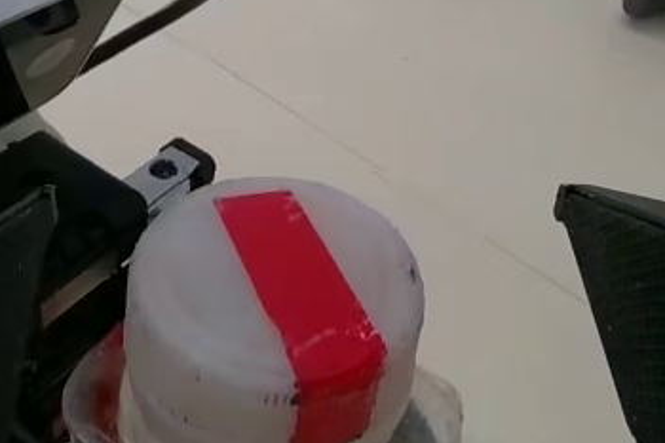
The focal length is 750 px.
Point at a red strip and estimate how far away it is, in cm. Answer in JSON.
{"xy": [331, 341], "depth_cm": 9.4}
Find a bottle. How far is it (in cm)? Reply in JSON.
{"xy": [255, 396], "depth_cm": 9.2}
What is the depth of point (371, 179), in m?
0.380
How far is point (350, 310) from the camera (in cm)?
9.8
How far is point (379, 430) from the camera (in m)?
0.104
